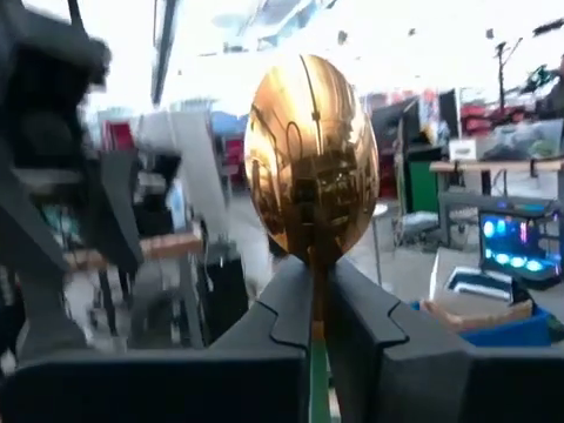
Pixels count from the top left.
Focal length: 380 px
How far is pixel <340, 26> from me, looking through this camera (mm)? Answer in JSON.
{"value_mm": 4496}
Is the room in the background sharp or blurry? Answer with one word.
Blurry
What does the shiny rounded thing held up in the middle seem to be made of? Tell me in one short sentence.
It seems to be made of polished, gold-coloured metal.
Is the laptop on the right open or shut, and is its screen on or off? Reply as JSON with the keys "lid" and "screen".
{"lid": "open", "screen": "on"}
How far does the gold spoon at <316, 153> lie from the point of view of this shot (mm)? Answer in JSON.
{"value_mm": 89}
